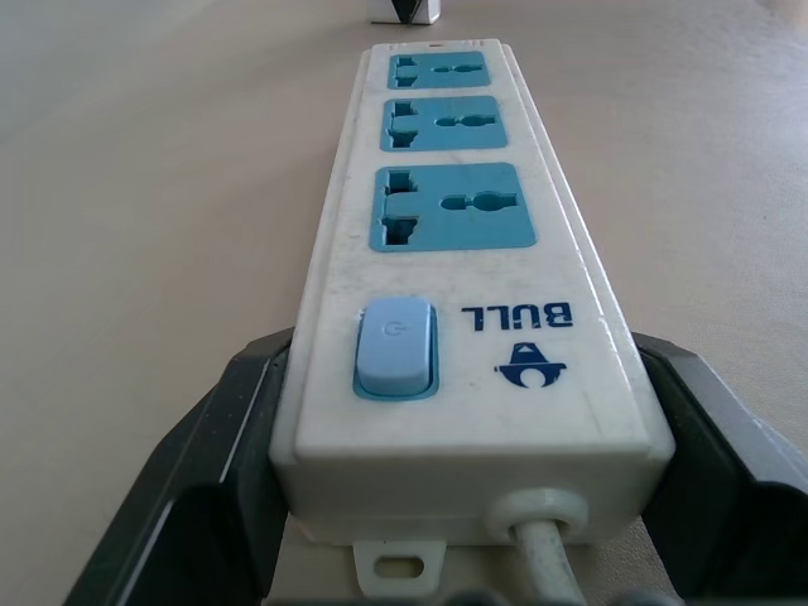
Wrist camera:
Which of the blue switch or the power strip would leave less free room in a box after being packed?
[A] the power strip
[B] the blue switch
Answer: [A] the power strip
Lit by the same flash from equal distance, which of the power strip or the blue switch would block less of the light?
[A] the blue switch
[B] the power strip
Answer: [A] the blue switch
